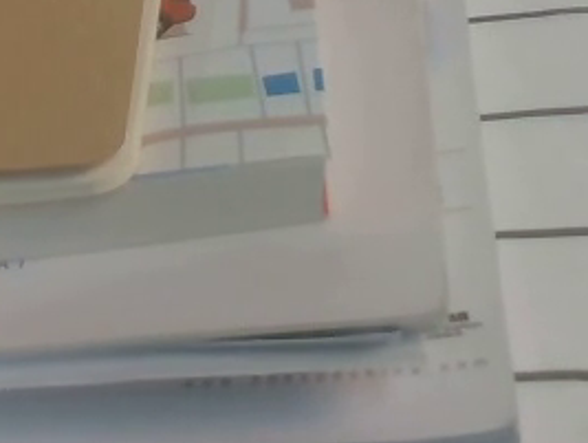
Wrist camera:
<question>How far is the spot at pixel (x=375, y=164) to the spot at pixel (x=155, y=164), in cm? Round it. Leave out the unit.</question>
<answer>5</answer>
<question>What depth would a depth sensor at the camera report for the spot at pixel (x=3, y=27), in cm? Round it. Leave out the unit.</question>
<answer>31</answer>
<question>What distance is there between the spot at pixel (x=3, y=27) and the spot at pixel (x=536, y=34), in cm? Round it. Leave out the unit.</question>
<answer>15</answer>
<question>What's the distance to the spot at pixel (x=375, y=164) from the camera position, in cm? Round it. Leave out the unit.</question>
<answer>29</answer>
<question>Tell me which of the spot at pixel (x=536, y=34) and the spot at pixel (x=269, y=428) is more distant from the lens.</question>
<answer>spot at pixel (x=536, y=34)</answer>
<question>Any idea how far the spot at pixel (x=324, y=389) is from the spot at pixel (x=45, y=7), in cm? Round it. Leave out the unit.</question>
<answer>11</answer>
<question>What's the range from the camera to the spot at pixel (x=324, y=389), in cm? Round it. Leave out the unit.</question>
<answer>27</answer>
